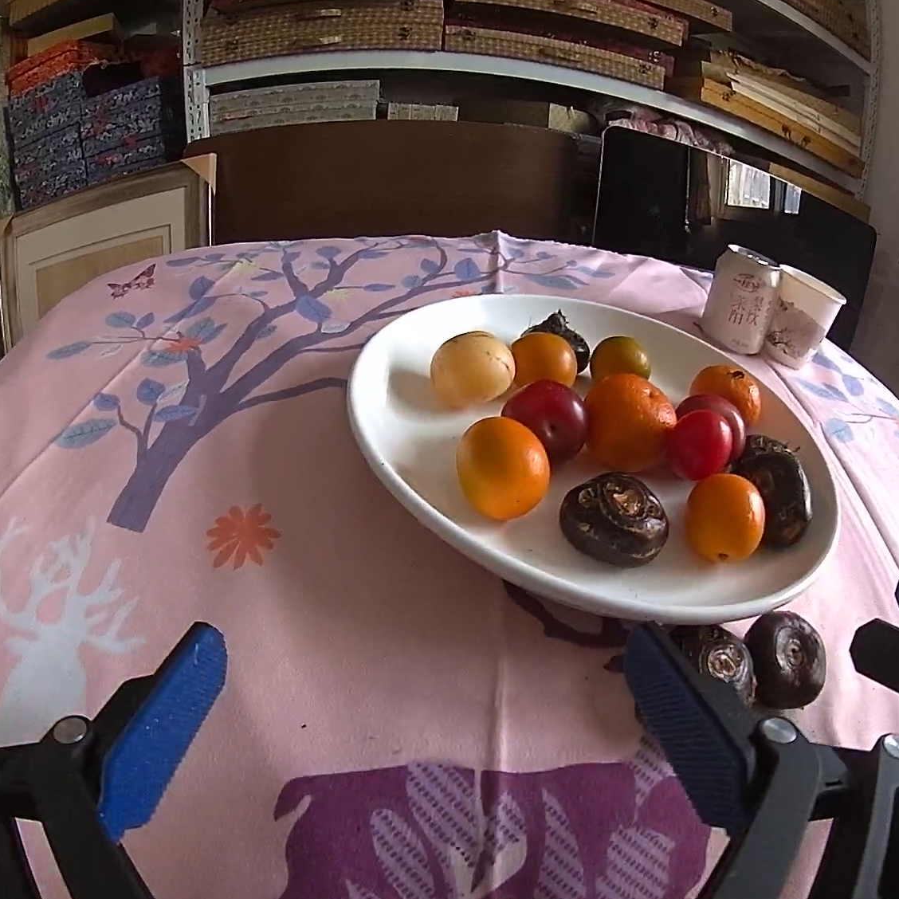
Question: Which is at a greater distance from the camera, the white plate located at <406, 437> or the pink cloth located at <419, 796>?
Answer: The white plate.

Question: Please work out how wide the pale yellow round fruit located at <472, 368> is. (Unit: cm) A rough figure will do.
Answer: Around 4 cm.

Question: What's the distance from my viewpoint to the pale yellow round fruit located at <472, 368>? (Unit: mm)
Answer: Around 230 mm.

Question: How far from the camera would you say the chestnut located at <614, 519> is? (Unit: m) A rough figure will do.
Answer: Around 0.17 m.

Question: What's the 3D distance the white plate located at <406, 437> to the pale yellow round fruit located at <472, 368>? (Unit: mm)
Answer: Around 47 mm.

